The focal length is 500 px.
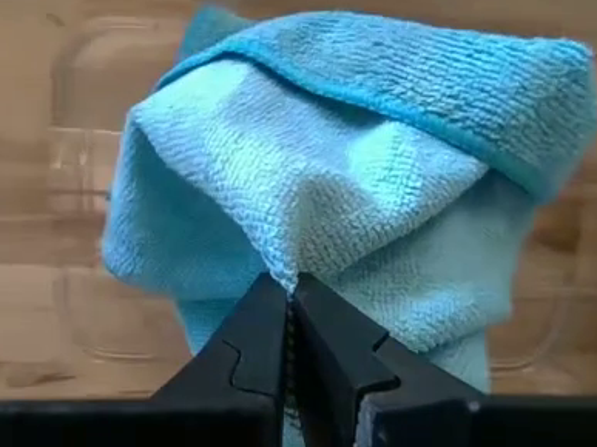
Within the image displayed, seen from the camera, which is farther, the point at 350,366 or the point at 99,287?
the point at 99,287

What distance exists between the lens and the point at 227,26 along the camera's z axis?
0.19m

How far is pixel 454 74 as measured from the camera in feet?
0.42

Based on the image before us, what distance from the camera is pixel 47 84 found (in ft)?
0.64

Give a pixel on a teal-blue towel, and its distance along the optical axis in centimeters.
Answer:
(360,162), 12.7 centimeters

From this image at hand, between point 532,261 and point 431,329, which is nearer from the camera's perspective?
point 431,329

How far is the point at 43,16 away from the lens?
0.622ft

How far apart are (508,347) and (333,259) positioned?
0.530 feet

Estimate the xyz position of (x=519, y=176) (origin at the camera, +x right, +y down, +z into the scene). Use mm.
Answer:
(55, -12, 132)

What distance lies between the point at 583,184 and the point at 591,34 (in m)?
0.06

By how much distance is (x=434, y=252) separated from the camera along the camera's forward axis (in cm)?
13.1

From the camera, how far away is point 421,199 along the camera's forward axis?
0.393 ft

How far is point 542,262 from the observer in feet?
0.78

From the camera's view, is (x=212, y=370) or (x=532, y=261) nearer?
(x=212, y=370)

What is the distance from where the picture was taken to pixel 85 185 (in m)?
0.20

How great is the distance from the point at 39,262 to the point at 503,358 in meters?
0.21

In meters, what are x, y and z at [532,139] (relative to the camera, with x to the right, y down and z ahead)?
(0.057, -0.021, 0.129)
